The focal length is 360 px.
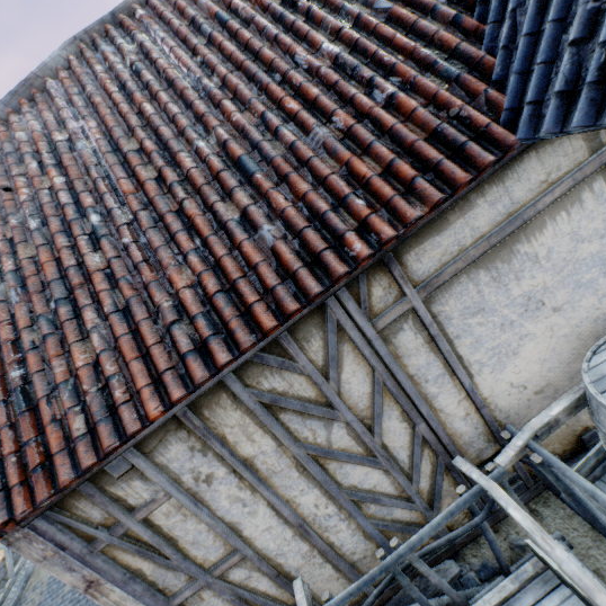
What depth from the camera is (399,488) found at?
10.3 feet

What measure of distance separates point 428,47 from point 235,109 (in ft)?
5.07

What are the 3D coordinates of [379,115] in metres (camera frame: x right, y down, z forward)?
(0.53, -1.32, 2.56)

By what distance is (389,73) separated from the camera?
107 inches

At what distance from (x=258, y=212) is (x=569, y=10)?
2.04 m

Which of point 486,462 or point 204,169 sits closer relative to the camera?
point 204,169

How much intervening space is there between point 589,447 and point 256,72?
4.44 m

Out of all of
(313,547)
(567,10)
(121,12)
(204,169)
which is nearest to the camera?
(567,10)

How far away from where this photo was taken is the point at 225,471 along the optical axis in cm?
272

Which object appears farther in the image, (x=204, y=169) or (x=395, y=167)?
(x=204, y=169)

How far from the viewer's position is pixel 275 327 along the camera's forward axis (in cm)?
228

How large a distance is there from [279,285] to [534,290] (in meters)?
1.96

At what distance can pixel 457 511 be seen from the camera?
8.98ft

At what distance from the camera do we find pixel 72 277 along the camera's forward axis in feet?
9.31

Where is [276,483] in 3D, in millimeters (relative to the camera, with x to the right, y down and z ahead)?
(-217, 1433, 2859)

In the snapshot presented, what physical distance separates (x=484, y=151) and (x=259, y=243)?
5.05ft

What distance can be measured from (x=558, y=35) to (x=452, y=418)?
2.61 m

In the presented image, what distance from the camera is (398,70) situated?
2.67m

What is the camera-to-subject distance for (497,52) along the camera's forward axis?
2.48 m

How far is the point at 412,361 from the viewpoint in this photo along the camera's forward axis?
2.78 m

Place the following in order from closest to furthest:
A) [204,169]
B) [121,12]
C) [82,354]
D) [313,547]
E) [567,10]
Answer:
[567,10]
[82,354]
[204,169]
[313,547]
[121,12]

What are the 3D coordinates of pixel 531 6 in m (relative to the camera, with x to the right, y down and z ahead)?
(1.32, -1.73, 2.17)

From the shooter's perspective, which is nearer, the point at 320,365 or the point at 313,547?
the point at 320,365
